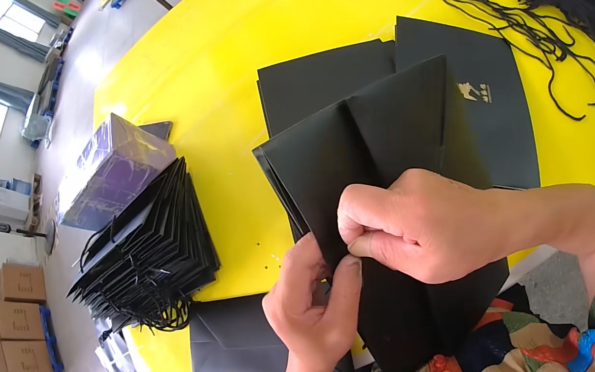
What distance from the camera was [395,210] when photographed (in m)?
0.154

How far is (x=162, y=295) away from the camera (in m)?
0.449

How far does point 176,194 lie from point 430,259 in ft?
1.337

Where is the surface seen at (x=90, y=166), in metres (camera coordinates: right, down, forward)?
(-0.406, -0.046, 0.483)

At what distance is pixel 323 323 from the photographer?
0.191 m

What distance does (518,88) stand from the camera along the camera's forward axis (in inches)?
14.25

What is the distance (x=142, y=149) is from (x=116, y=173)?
0.227ft

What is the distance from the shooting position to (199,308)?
1.661ft

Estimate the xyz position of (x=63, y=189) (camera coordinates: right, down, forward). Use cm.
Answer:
(-52.1, -0.5, 51.4)

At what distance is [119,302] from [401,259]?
512 mm

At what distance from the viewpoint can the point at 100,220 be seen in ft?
1.835

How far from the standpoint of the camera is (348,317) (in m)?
0.194

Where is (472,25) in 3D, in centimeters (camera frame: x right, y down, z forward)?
(31.6, -30.6, 42.5)

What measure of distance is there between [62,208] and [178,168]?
29.9cm

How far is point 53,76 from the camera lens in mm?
4265

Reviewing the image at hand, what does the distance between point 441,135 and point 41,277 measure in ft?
13.192

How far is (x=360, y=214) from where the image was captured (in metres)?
0.165
